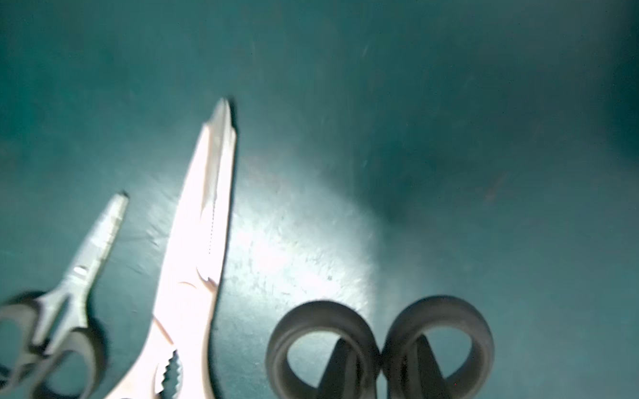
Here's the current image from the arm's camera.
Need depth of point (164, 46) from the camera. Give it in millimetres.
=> 148 mm
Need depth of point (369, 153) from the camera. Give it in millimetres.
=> 151 mm
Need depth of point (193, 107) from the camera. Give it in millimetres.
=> 154 mm
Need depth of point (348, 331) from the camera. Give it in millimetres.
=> 83 mm
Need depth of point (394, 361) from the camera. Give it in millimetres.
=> 80 mm
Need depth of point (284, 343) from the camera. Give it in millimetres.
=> 92 mm
